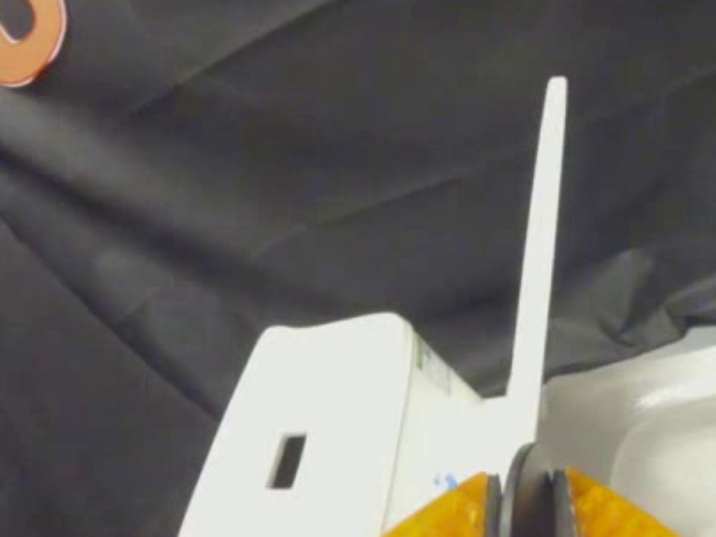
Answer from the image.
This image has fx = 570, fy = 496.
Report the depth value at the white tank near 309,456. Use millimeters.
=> The white tank near 309,456 sits about 475 mm away.
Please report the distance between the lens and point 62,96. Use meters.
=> Its depth is about 0.960 m.
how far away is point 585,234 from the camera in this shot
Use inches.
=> Depth: 40.9 in.
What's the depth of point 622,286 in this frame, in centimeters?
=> I'd estimate 112.8 cm.
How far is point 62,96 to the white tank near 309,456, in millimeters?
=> About 919 mm.
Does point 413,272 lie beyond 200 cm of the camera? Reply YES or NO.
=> NO
